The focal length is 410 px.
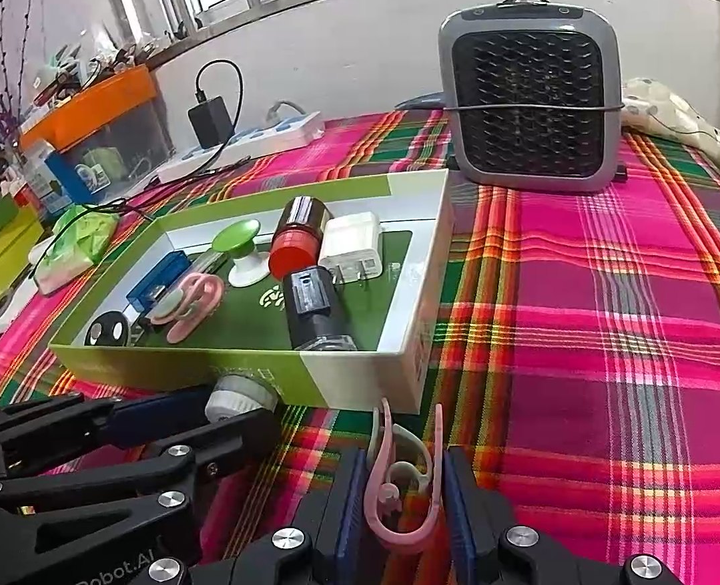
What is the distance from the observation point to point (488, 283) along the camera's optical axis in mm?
198

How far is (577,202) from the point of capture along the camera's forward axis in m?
0.247

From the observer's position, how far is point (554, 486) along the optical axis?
113mm

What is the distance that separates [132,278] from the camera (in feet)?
0.953

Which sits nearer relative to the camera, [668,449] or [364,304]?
[668,449]

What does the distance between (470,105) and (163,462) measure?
0.252 metres

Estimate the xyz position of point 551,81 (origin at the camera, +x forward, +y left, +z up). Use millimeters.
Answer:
(207, -110, 133)

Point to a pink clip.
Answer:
(402,483)

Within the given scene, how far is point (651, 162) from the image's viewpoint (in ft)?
0.921

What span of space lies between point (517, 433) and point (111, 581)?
134mm

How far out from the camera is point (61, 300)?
0.362 meters

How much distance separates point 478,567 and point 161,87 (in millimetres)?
892

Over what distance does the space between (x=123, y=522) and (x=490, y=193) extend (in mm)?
272

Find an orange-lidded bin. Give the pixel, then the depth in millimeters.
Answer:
(88,109), 538 millimeters

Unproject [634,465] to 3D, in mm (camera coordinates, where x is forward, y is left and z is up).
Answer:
(108, -93, -56)

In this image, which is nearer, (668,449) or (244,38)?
(668,449)

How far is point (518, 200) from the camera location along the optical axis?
0.841 feet

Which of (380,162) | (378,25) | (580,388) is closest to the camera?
(580,388)

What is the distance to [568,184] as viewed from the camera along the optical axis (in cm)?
24.4
